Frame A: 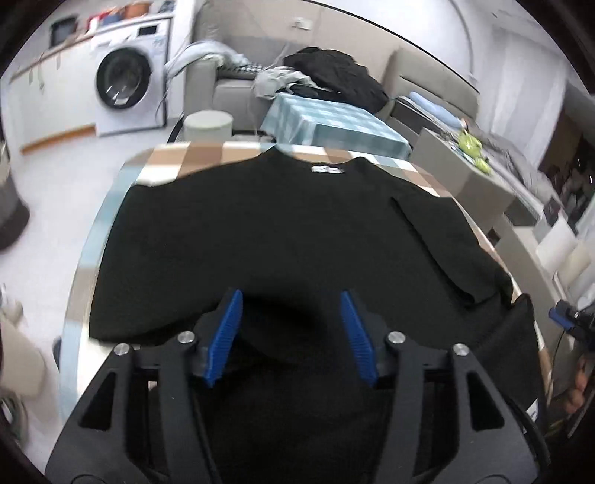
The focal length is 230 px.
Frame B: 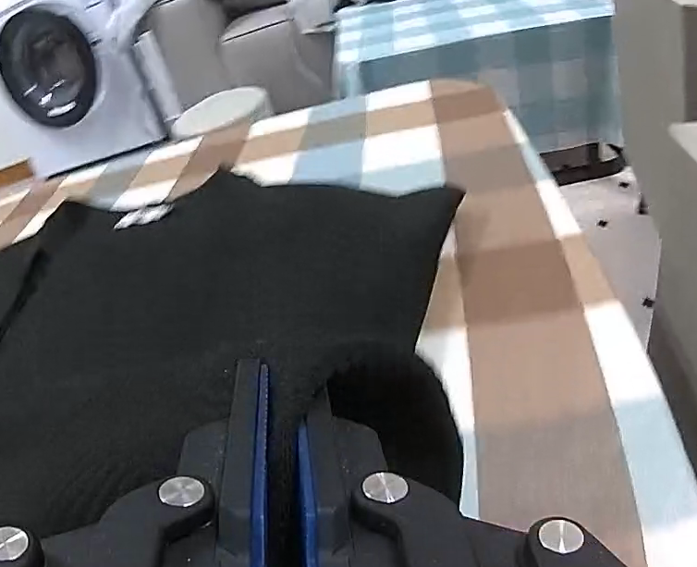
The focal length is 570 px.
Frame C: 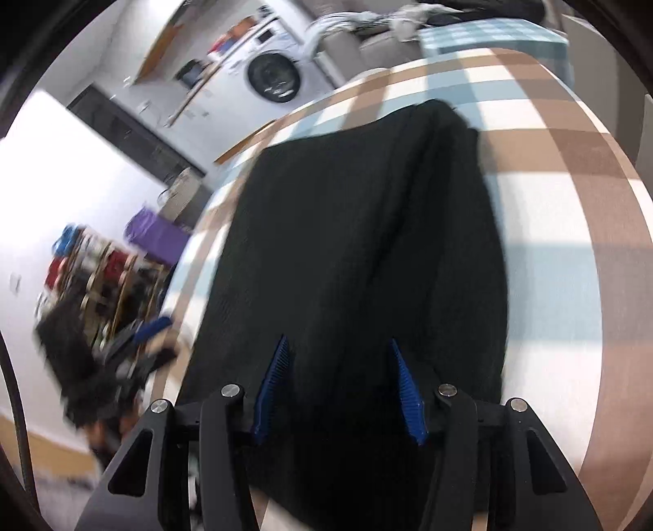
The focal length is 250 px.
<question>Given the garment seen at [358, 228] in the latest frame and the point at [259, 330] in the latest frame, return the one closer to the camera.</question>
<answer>the garment seen at [358, 228] in the latest frame</answer>
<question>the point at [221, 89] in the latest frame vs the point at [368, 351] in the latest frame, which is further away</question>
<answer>the point at [221, 89] in the latest frame</answer>
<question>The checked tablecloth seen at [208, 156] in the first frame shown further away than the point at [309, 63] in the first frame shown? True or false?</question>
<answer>false</answer>
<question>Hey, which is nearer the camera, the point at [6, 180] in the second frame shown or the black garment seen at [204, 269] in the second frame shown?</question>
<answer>the black garment seen at [204, 269] in the second frame shown</answer>
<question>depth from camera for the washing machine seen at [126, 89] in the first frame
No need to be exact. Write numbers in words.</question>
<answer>one hundred fifteen centimetres</answer>
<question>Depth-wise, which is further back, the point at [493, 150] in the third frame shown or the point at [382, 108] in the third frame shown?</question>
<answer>the point at [382, 108] in the third frame shown</answer>
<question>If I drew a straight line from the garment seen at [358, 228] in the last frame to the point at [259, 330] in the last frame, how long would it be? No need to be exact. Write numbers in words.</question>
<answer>ten centimetres</answer>
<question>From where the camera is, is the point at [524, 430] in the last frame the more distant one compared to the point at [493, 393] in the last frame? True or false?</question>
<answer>false</answer>
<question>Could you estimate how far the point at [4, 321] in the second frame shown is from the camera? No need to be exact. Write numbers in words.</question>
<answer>thirty-nine centimetres</answer>
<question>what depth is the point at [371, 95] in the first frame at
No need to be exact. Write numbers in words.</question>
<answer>one hundred forty-seven centimetres</answer>
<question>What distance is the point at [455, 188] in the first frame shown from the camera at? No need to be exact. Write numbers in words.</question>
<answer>sixty-four centimetres</answer>
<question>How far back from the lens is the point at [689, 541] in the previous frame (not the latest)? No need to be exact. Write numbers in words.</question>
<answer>eighteen centimetres</answer>
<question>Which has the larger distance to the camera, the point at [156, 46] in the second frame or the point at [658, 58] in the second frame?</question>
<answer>the point at [156, 46] in the second frame</answer>
